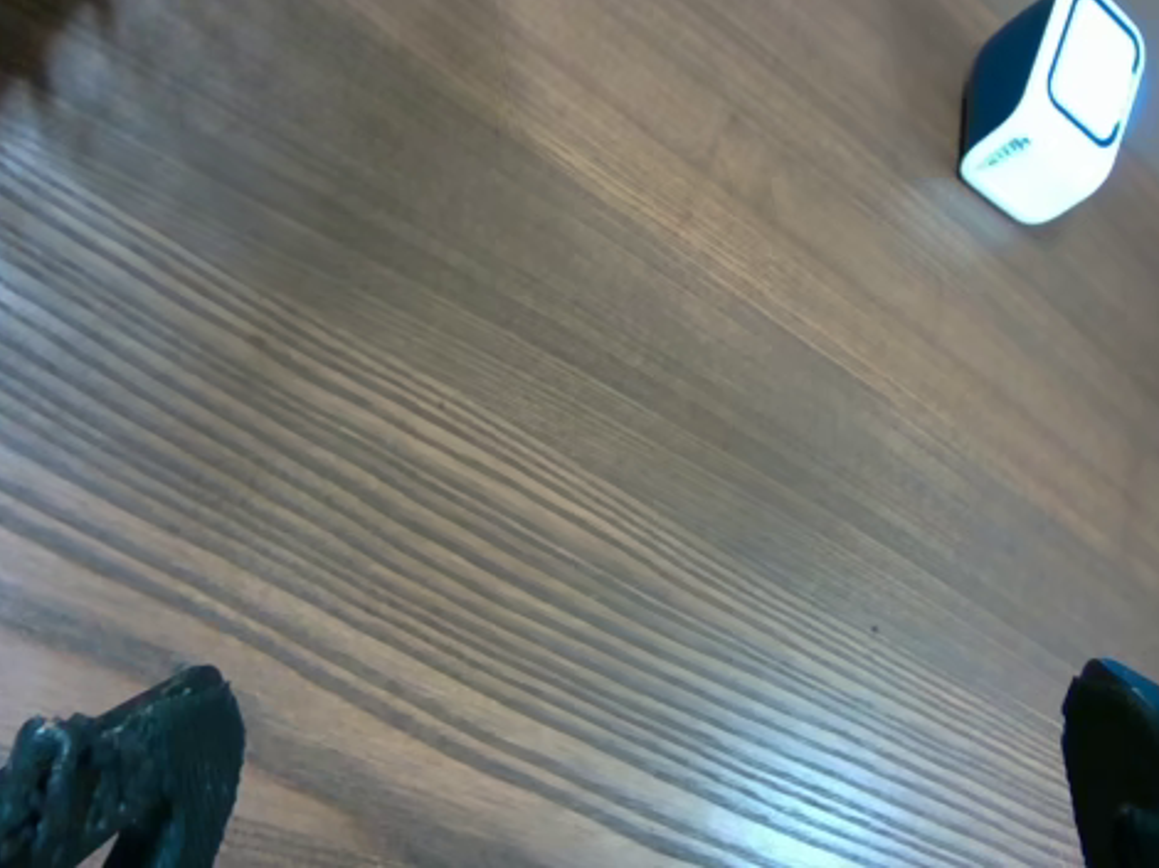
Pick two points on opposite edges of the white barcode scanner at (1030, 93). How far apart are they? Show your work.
Real size: about 10.3 cm
Edges: (971, 73), (1125, 125)
Size in pixels = sqrt((1125 - 971)^2 + (125 - 73)^2) = 163 px
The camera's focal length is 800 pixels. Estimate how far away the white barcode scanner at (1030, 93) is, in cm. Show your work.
Distance from the camera = focal length * real size / size in pixels = 800 * 10.3 / 163 = 50.6 cm
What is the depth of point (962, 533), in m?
0.436
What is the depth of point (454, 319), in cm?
30.9
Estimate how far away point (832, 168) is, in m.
0.456
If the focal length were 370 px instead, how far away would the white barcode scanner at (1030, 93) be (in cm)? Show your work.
Distance from the camera = focal length * real size / size in pixels = 370 * 10.3 / 163 = 23.4 cm
